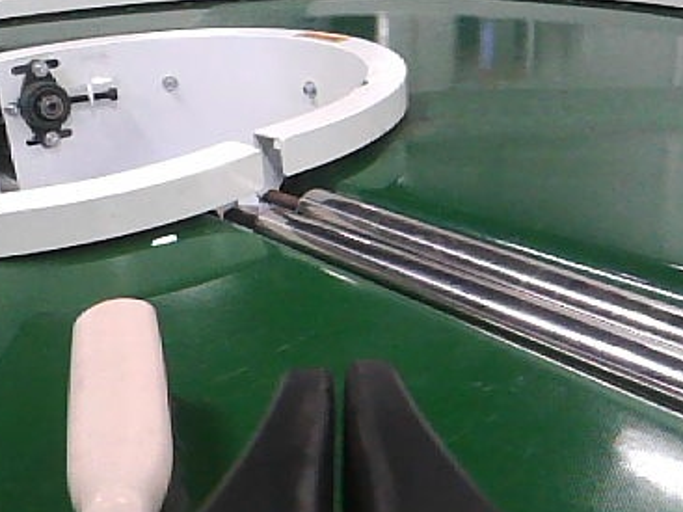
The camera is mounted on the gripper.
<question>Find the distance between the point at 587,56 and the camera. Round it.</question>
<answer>105 centimetres</answer>
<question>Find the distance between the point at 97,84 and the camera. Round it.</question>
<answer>113 centimetres</answer>
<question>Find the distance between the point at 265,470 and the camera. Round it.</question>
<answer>9 centimetres</answer>
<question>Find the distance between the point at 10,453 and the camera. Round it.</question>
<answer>43 centimetres</answer>
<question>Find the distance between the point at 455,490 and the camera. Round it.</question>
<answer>9 centimetres</answer>
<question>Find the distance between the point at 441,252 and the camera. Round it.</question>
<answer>59 centimetres</answer>
